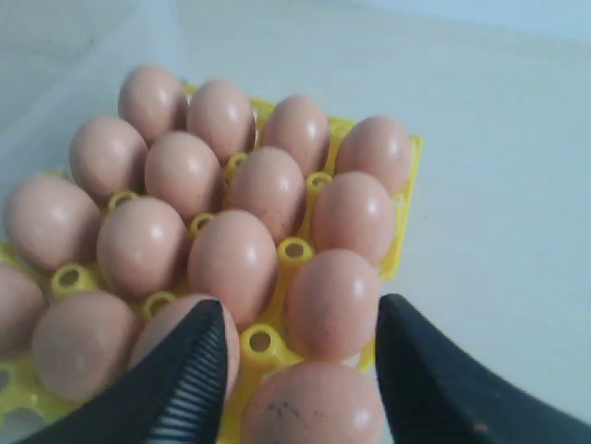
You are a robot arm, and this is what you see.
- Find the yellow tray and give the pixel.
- (x=260, y=341)
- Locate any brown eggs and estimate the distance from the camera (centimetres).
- (x=235, y=259), 19.3 cm
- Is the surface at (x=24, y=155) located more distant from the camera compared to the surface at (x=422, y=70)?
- nope
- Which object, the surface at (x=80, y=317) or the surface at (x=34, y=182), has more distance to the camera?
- the surface at (x=34, y=182)
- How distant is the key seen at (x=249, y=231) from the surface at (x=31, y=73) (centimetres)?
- There isn't a key in this view.
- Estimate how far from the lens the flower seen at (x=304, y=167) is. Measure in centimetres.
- This photo doesn't show any flower.
